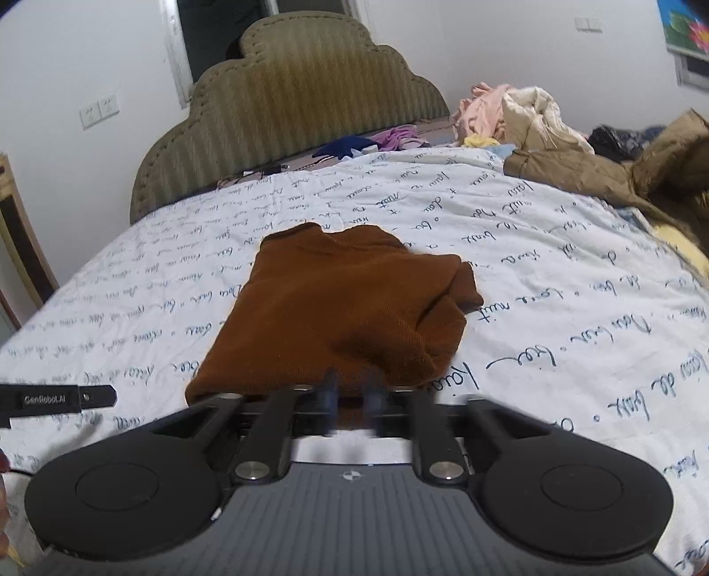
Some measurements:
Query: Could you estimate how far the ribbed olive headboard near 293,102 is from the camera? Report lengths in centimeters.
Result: 137.6
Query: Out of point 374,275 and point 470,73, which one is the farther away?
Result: point 470,73
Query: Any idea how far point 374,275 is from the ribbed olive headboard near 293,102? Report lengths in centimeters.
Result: 146.3
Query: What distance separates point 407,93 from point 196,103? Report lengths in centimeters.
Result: 130.7
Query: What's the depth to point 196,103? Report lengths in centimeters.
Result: 110.9
